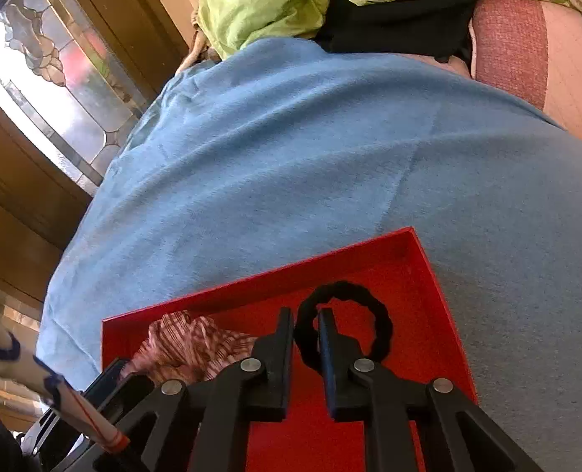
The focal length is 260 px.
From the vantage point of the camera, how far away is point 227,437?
0.042 meters

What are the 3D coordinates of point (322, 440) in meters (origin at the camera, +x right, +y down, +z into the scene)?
(0.017, 0.117, 0.112)

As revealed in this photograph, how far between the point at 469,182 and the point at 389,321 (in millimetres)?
133

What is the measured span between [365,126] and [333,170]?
0.203ft

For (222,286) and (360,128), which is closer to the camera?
(222,286)

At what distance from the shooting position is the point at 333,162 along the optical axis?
20.3cm

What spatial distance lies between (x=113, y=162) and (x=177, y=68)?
57.7 cm

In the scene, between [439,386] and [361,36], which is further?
[361,36]

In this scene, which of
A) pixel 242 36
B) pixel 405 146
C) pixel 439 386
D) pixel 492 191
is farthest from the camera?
pixel 242 36

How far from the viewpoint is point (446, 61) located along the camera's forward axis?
26.1 cm

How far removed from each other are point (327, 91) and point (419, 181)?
0.439ft

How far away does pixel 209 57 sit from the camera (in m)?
0.438

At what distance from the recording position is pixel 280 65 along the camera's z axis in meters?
0.308

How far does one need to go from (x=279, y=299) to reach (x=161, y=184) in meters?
0.194

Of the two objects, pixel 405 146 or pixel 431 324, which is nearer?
pixel 431 324

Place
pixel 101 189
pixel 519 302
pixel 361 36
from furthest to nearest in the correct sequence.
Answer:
pixel 101 189 > pixel 361 36 > pixel 519 302

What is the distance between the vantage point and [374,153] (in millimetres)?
199

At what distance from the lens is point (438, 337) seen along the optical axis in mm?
117

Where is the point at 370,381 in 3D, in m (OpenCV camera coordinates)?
(0.023, 0.042, 0.063)

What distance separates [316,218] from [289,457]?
166 mm

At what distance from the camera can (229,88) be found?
347 millimetres

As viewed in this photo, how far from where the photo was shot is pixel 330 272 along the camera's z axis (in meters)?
0.150

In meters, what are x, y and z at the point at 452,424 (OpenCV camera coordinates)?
(0.040, 0.047, 0.041)
